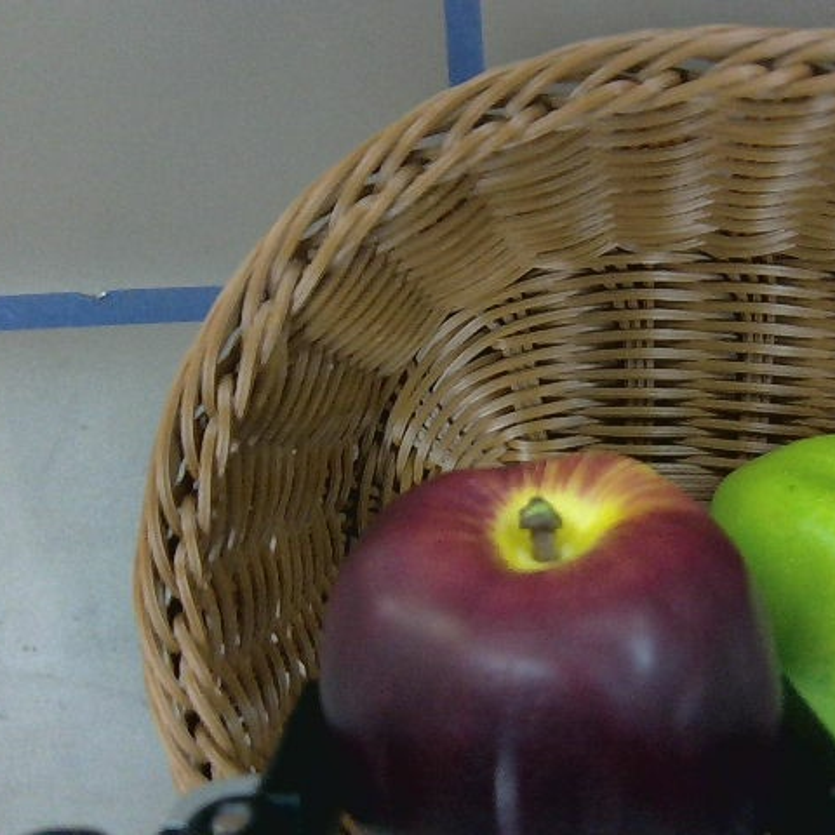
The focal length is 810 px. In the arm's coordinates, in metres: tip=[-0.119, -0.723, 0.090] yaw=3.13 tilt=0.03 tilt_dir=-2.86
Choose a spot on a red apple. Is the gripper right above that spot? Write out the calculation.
Red apple: pixel (545, 656)
Going straight down, the gripper lands at: (541, 708)
Gap right in the image ≈ -0.003 m
Gap up in the image ≈ 0.027 m
Image right, in the arm's axes = (cos(yaw), sin(yaw)) = (cos(3.13), sin(3.13)) = (-1.000, 0.012)
Image up, in the arm's axes = (-sin(yaw), cos(yaw)) = (-0.012, -1.000)
Move = gap right · image right + gap up · image up = -0.003 · (-1.000, 0.012) + 0.027 · (-0.012, -1.000) = (0.003, -0.027) m
New position = tip + move = (-0.119, -0.723) + (0.003, -0.027) = (-0.116, -0.750) m
Distance to move = √(0.003² + (-0.027)²) = 0.027 m
Lined up (within 0.02 m)? 0.027 ≥ 0.02, so no
